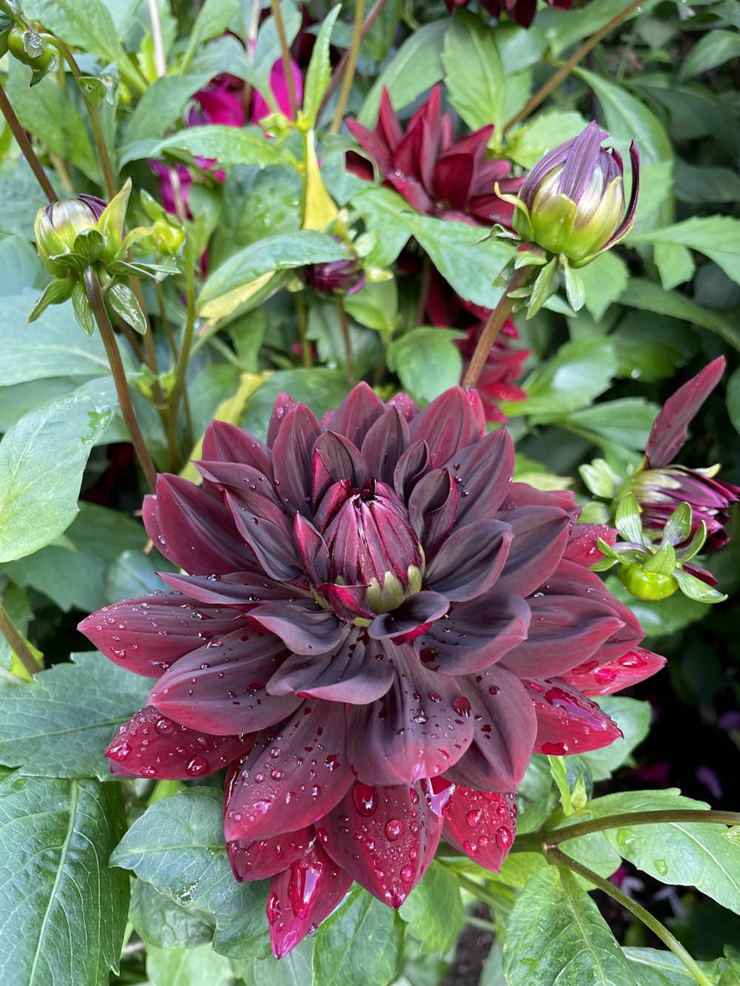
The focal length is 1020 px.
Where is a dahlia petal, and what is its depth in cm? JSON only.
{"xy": [155, 630], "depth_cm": 27.3}
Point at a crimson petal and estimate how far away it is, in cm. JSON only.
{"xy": [226, 684], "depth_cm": 26.3}
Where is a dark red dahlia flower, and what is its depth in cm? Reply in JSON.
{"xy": [364, 641], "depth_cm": 28.3}
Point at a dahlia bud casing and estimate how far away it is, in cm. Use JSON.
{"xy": [577, 198], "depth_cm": 29.2}
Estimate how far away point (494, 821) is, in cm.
27.3
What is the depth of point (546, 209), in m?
0.295
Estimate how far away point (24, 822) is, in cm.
29.9
